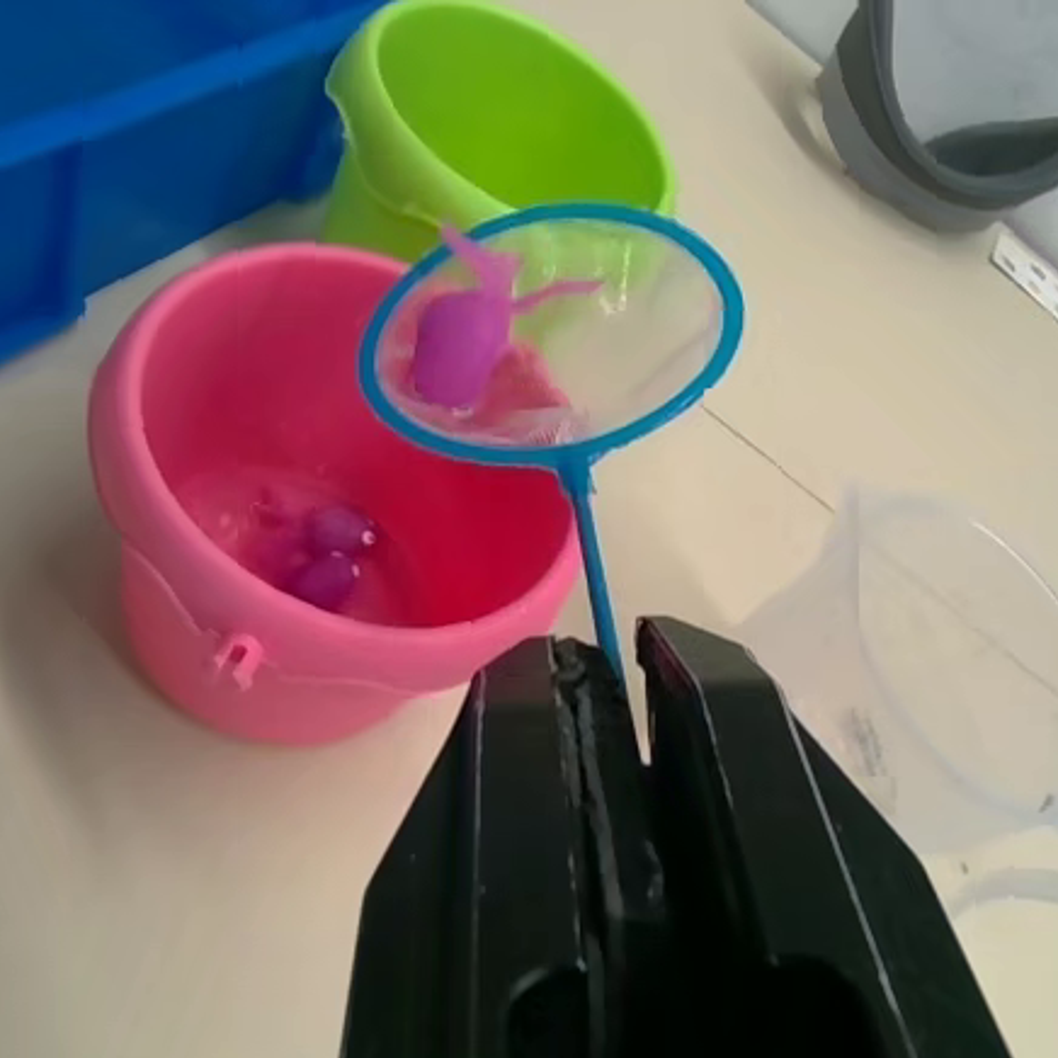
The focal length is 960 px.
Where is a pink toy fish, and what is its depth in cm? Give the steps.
Position in the image: (464, 326)
Edges: (466, 410), (521, 257)
Span in pixels = √((521 − 466)² + (410 − 257)²) = 163 px
True span ≈ 3.5 cm
Distance from the camera = focal length × true span / span in pixels = 960 × 3.5 / 163 = 20.6 cm
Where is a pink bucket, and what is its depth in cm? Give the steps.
Position in the image: (260, 666)
Edges: (168, 284), (423, 692)
Span in pixels = √((423 − 168)² + (692 − 284)²) = 481 px
True span ≈ 10.7 cm
Distance from the camera = focal length × true span / span in pixels = 960 × 10.7 / 481 = 21.4 cm
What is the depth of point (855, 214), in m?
0.579
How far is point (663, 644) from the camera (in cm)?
8.1
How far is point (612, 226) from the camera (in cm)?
19.0
